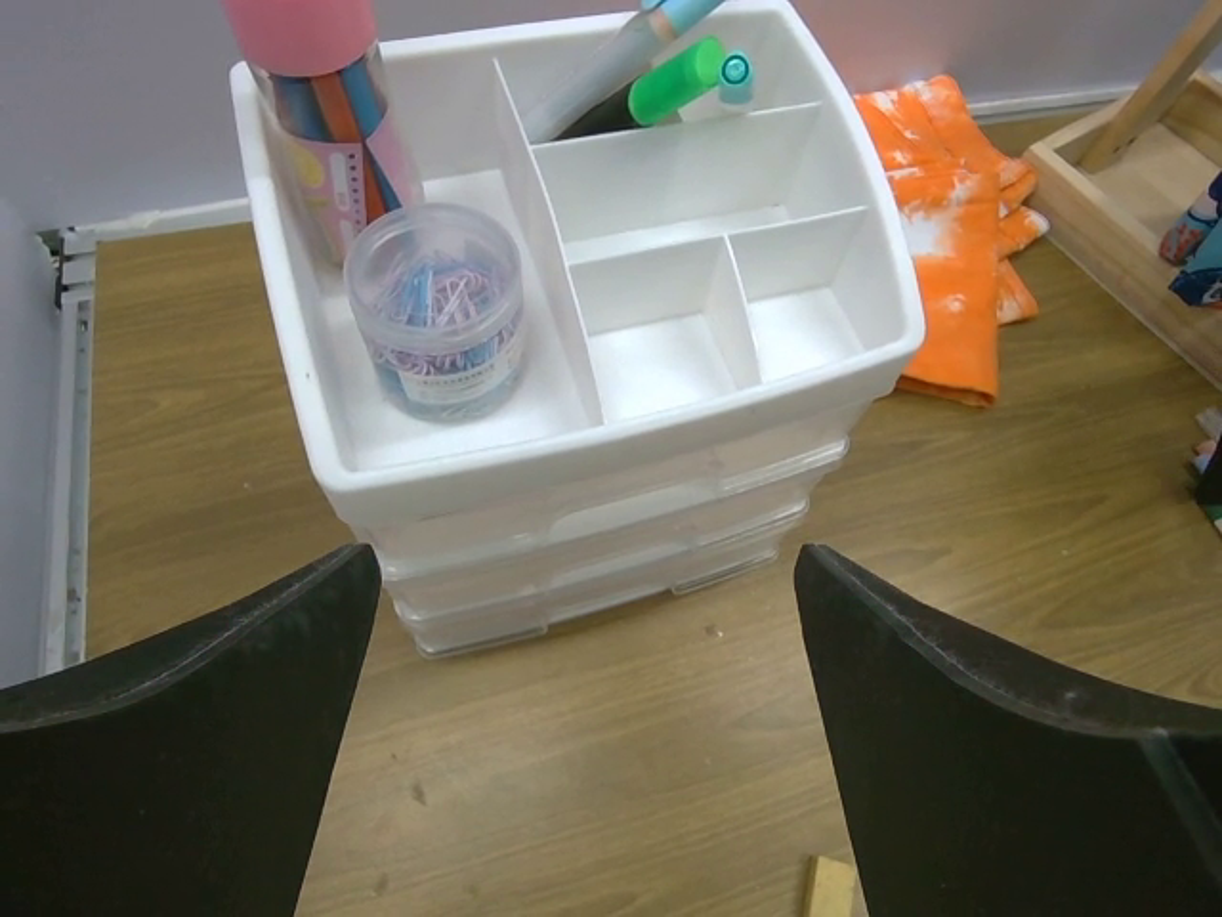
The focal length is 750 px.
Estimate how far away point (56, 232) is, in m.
0.583
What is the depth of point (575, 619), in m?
0.462
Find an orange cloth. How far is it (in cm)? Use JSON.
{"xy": [961, 191], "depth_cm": 58.2}
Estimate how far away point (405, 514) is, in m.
0.273
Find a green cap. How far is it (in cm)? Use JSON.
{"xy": [690, 75], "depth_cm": 26.7}
